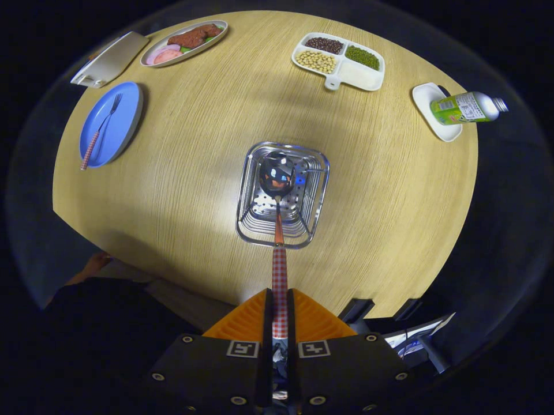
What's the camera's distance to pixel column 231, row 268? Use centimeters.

30.7 centimeters

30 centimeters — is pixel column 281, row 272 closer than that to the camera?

yes

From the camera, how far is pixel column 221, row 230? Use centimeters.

28.8 centimeters

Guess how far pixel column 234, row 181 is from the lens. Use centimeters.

26.8 centimeters

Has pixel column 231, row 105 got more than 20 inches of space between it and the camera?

no

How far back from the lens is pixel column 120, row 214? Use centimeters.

28.7 centimeters

